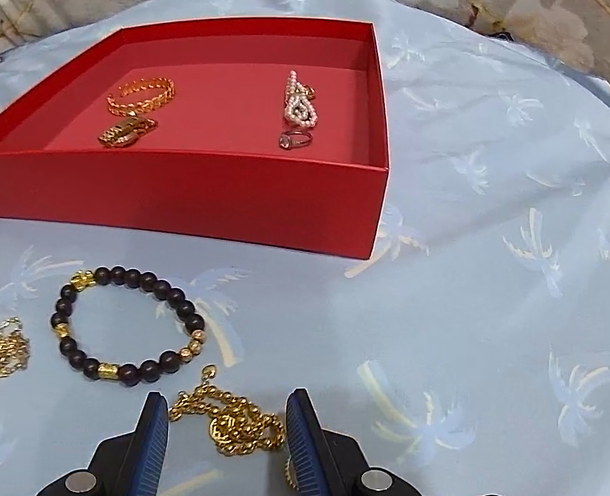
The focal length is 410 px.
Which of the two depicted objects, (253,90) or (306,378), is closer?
(306,378)

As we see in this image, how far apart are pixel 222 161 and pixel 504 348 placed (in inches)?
5.52

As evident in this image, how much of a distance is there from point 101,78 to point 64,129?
0.238ft

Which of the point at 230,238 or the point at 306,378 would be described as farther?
the point at 230,238

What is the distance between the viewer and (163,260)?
180mm

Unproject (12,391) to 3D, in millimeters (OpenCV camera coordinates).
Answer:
(-115, 55, 123)

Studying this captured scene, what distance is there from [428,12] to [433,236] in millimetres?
371

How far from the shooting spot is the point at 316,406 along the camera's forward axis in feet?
0.439

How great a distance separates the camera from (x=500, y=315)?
0.168 meters

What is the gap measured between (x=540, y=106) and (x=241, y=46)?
0.276 m

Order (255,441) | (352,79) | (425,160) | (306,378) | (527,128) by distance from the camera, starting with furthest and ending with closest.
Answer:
(352,79) → (527,128) → (425,160) → (306,378) → (255,441)

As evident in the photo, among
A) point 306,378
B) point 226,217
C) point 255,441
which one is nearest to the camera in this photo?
point 255,441

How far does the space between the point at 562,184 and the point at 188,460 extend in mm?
292

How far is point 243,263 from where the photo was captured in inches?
7.14

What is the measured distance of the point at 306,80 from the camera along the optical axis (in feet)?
1.077

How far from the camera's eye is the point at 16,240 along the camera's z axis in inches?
7.36

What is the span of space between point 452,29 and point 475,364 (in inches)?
14.89

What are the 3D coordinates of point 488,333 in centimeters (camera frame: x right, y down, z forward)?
(8.1, 3.4, 16.1)

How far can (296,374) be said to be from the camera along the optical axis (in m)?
0.143

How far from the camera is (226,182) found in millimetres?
165

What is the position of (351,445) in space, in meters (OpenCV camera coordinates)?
(0.013, 0.047, 0.090)

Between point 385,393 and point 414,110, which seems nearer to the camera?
point 385,393

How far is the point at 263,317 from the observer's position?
161mm
